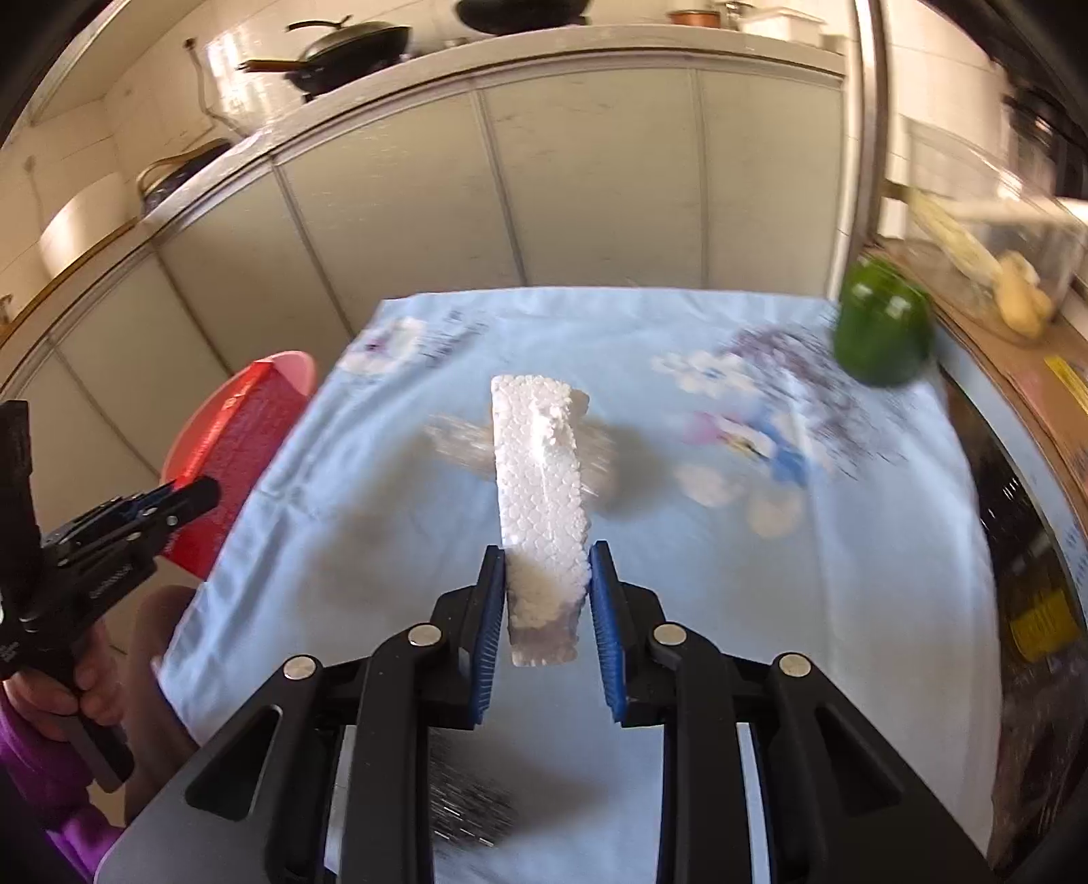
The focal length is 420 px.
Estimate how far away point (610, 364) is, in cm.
29.3
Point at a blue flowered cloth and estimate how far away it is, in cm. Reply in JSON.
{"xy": [791, 508], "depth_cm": 19.7}
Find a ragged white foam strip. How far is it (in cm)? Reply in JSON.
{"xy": [534, 413], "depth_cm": 14.4}
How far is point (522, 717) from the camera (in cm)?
15.6
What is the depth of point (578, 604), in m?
0.113
